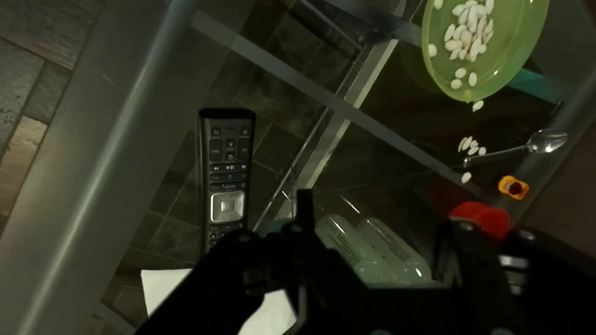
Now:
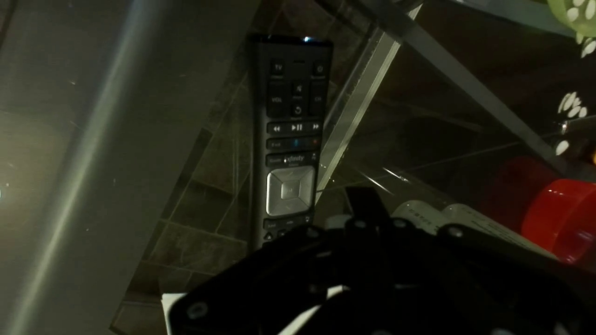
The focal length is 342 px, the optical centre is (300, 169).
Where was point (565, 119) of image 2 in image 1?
[466, 156]
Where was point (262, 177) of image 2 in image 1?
[208, 196]
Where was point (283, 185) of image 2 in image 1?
[222, 203]
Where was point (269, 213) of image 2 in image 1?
[213, 220]
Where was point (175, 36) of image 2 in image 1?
[154, 109]
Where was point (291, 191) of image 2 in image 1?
[228, 207]
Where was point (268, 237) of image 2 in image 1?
[212, 236]
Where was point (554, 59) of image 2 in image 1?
[449, 112]
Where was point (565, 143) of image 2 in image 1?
[468, 174]
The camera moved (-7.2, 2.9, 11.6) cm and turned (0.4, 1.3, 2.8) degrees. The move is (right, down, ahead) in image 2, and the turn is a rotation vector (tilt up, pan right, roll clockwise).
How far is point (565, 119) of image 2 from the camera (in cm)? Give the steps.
In image 1: (466, 156)
Lens distortion: small
Corrected for the turn = (466, 156) rotated by (-0.4, -1.3, -2.8) degrees = (456, 151)
Shift in x = 456 - 565 = -109 px
Pixels from centre = 456 - 300 = 156 px
Depth = (focal length · move right - pixels from centre · move ahead) / shift = (342 · (-7.2) - 156 · 11.6) / (-109) = (-2462.4 - 1809.6) / (-109) = -4272 / (-109) = 39.2 cm
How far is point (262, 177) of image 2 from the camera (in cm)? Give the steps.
In image 1: (208, 196)
Lens distortion: small
Corrected for the turn = (208, 196) rotated by (-0.4, -1.3, -2.8) degrees = (201, 203)
Shift in x = 201 - 262 = -61 px
Pixels from centre = 201 - 300 = -99 px
Depth = (focal length · move right - pixels from centre · move ahead) / shift = (342 · (-7.2) - (-99) · 11.6) / (-61) = (-2462.4 - (-1148.4)) / (-61) = -1314 / (-61) = 21.5 cm
